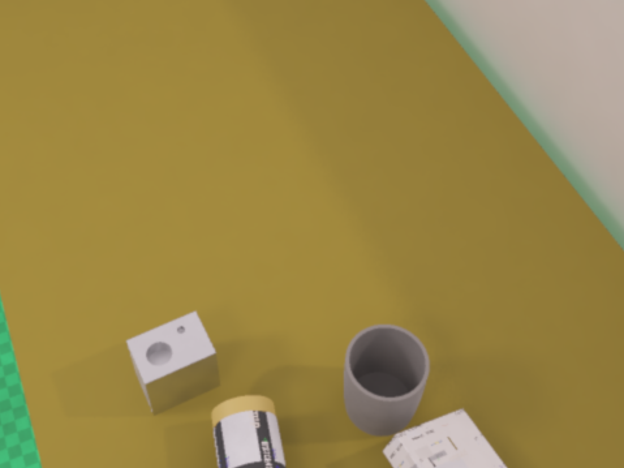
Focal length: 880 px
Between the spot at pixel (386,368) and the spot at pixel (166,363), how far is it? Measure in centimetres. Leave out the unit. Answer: 21.8
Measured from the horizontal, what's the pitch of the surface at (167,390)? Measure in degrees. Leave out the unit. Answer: 90
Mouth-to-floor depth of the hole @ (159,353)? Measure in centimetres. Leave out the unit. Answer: 1.6
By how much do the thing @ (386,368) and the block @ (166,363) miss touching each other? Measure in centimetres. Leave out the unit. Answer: 12.0
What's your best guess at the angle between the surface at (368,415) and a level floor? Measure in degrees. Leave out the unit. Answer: 88
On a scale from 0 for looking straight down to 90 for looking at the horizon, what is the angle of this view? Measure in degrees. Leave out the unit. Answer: 35
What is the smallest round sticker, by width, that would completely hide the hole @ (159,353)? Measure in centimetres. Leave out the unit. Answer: 2.5
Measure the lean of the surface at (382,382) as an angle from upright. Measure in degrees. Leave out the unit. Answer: 90
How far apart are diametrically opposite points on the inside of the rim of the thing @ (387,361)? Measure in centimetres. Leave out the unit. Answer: 6.9
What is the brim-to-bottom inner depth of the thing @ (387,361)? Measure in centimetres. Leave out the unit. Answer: 8.5
